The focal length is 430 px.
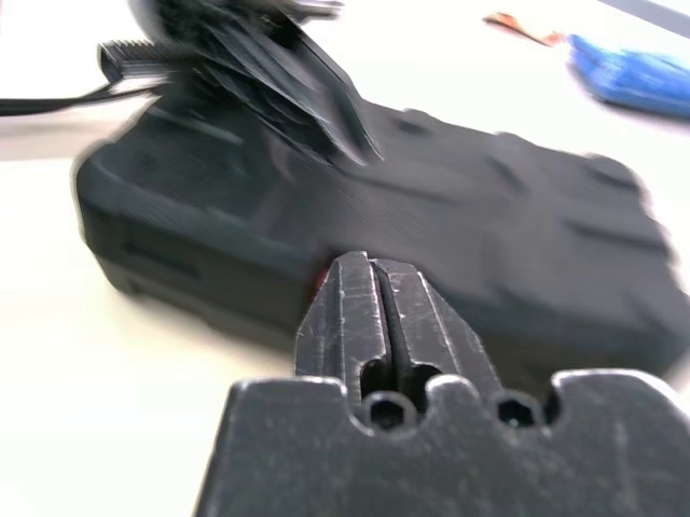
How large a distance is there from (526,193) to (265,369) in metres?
0.131

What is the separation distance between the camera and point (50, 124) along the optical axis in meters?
0.260

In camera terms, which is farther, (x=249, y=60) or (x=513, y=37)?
(x=513, y=37)

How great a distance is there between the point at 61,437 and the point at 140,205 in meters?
0.085

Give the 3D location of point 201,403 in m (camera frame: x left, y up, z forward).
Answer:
(0.053, -0.056, 0.159)

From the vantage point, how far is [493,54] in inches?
20.08

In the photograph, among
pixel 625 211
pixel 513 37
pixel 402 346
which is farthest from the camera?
pixel 513 37

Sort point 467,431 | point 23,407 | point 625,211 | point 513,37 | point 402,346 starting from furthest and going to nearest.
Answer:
1. point 513,37
2. point 625,211
3. point 23,407
4. point 402,346
5. point 467,431

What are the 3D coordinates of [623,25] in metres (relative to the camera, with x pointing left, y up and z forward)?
(-0.420, 0.341, 0.626)

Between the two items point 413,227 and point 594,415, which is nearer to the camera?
point 594,415

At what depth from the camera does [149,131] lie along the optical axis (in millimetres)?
172

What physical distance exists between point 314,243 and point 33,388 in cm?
11.7

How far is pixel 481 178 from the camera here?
184mm

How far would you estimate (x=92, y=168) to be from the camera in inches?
6.17

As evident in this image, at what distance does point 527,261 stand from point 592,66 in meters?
0.397

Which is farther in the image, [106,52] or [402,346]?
[106,52]

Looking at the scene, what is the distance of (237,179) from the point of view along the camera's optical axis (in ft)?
0.496

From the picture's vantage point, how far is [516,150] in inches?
8.11

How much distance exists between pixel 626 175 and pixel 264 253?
18.2 cm

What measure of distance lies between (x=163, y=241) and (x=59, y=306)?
0.215ft

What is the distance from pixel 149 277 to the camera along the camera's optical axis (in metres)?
0.165

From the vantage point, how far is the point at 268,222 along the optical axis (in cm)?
14.3

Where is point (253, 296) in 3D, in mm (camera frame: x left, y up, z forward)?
(32, -15, 155)
